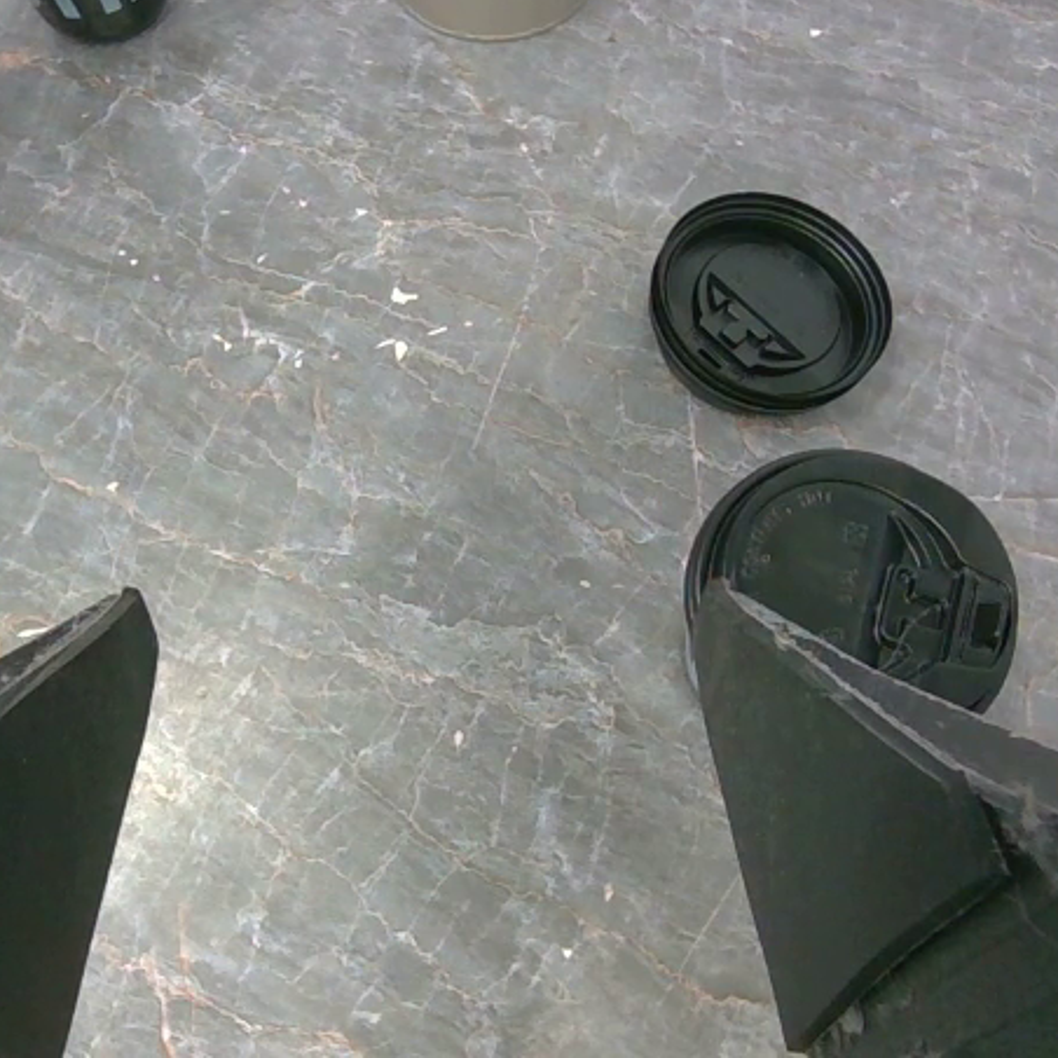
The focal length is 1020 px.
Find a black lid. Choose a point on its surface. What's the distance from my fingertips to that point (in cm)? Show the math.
Where the fingertips would meet: at (422, 613), depth: about 15.0 cm
Black lid: at (771, 303), depth: about 40.1 cm
Ahead = object depth - fingertip depth = 40.1 - 15.0 = 25.1 cm
Right of the fingertips: about 13.6 cm
Down from the fingertips: about -9.5 cm
Straight-line distance = sqrt(ahead^2 + right^2 + down^2) = sqrt(25.1^2 + 13.6^2 + (-9.5)^2) = 30.1 cm
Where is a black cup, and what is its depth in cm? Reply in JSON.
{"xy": [90, 3], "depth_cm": 45.2}
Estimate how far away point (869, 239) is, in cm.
42.7
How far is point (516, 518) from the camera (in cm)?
39.3
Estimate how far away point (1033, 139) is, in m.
0.442
